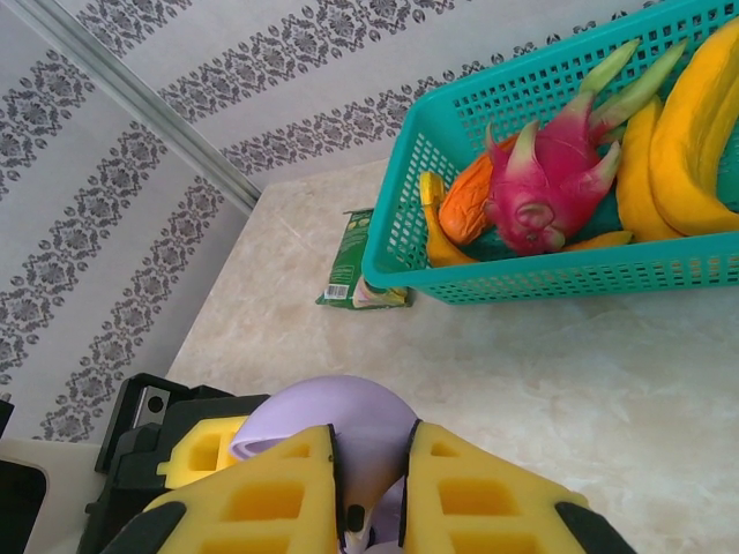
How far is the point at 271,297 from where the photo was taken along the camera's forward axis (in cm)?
66.6

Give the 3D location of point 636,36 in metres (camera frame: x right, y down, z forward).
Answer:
(0.240, -0.221, 0.403)

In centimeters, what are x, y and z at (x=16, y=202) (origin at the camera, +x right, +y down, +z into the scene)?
(-48.3, -10.8, 61.4)

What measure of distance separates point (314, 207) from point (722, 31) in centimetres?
53.2

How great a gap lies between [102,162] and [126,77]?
139 mm

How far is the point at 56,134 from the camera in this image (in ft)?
2.13

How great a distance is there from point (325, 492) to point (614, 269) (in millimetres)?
323

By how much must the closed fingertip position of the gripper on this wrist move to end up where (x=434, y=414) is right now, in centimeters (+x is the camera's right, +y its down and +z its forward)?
(6.0, 8.8, 32.7)

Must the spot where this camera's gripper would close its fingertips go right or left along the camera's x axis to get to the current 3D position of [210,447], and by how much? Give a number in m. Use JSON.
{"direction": "left", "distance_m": 0.046}

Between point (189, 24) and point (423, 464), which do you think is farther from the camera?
point (189, 24)

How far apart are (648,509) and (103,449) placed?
1.064ft

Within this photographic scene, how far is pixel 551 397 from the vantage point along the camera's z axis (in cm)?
37.0

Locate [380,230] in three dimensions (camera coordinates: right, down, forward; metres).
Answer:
(0.010, -0.050, 0.438)

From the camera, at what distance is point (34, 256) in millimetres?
628

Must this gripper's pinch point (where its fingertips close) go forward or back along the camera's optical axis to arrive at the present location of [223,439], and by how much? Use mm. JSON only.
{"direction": "forward", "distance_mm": 35}

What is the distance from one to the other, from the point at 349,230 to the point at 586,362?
342 mm

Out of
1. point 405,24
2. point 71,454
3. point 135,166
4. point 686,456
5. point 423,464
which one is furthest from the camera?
point 135,166

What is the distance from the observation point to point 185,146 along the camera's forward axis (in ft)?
2.58

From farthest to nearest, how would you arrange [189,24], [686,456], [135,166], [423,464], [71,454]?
[135,166], [189,24], [686,456], [71,454], [423,464]

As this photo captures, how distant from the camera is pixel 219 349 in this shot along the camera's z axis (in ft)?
2.19

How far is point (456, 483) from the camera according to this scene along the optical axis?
0.230 ft

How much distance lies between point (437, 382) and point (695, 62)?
34.3cm

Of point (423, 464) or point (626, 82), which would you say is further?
point (626, 82)

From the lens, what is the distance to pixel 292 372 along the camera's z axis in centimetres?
55.6

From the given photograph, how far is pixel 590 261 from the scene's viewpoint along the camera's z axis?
11.78 inches

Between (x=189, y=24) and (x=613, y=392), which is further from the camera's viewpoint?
(x=189, y=24)

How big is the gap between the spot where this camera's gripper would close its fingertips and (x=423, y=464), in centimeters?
2.2
